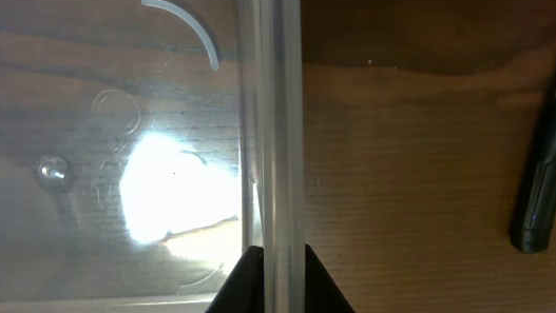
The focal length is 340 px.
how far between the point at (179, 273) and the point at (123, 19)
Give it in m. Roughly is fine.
0.13 m
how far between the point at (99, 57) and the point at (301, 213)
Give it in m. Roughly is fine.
0.12 m
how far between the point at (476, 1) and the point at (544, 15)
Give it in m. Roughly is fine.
0.03 m
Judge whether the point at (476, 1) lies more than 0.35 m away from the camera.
No
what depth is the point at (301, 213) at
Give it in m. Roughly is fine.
0.17 m
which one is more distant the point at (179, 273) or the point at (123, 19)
The point at (179, 273)
